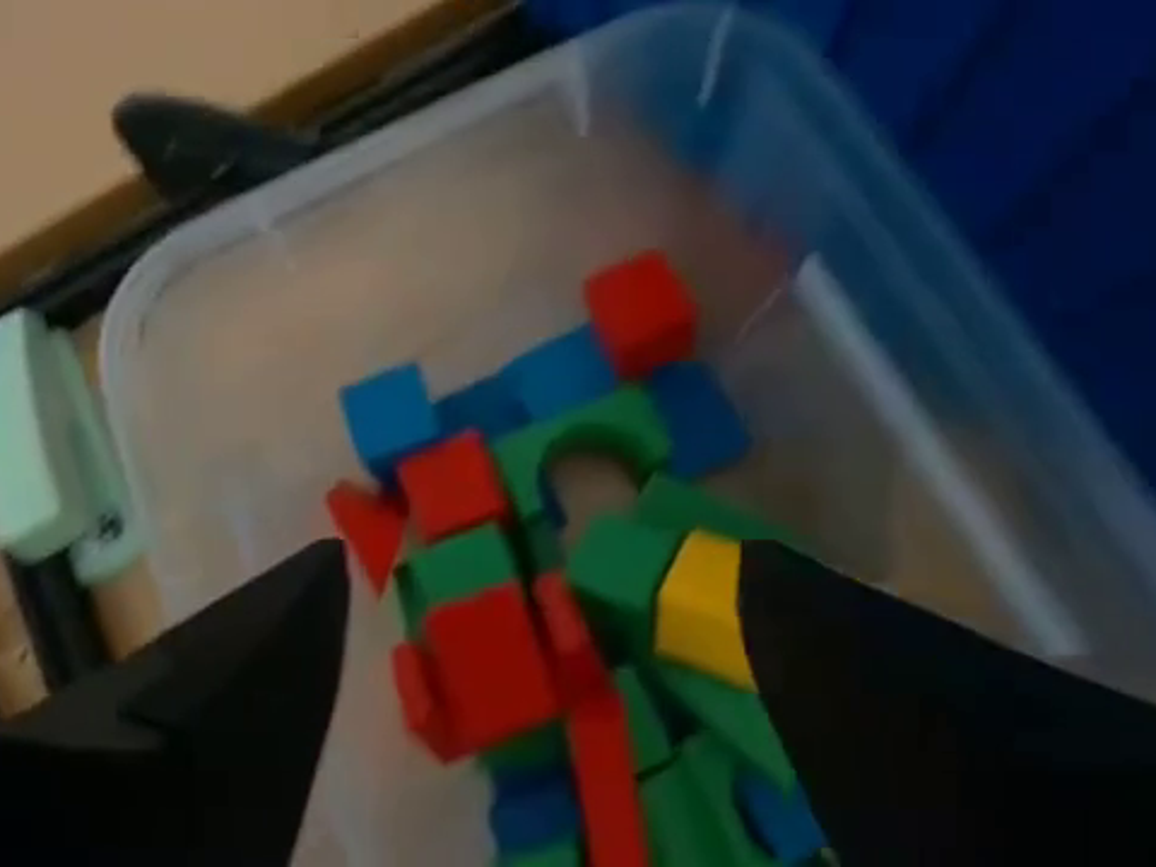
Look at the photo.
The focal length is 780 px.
Q1. What would you say the width of the flat-faced red plastic block at 478,629 is?
A1. approx. 3 centimeters

Q2. Between the green block at 615,425 and the flat-faced red plastic block at 478,629, which is at greater depth?
A2. the green block

